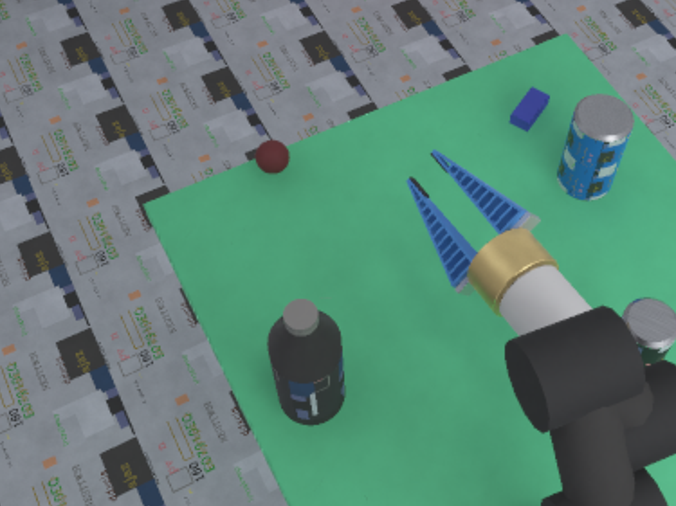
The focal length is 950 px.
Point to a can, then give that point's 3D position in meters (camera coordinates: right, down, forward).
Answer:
(593, 146), at (0.275, -0.115, 1.002)

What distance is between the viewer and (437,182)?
1.112 m

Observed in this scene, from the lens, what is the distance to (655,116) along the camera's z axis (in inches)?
91.57

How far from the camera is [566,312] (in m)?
0.758

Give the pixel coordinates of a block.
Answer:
[529,108]

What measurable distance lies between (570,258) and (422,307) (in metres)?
0.179

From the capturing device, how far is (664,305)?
2.854 ft

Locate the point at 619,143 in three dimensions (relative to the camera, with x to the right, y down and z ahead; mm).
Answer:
(302, -118, 997)

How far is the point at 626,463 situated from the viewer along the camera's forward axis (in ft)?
2.255

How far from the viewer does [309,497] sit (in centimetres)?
92.8

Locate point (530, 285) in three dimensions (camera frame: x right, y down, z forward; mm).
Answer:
(160, 27, 778)

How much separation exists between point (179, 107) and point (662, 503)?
74.16 inches

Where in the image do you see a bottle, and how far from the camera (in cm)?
[307, 362], 85.2 cm

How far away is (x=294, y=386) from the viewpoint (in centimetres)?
88.2

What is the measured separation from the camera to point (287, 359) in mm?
854

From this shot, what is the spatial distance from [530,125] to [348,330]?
35.0 cm

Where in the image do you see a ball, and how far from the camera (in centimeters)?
(273, 157), 109.4 centimeters
